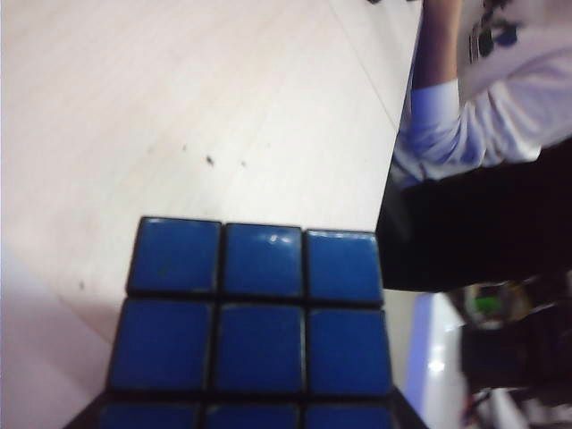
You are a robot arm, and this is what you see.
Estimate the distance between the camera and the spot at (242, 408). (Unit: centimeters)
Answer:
Maybe 7.6 cm.
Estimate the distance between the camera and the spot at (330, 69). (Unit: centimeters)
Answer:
Maybe 32.5 cm.
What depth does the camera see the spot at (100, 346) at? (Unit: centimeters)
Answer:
Depth: 13.5 cm.
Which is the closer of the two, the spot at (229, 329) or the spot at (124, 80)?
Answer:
That would be the spot at (229, 329).
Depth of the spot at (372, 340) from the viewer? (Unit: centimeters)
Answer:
8.6 cm from the camera.
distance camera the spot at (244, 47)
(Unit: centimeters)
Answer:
About 23.7 cm from the camera.
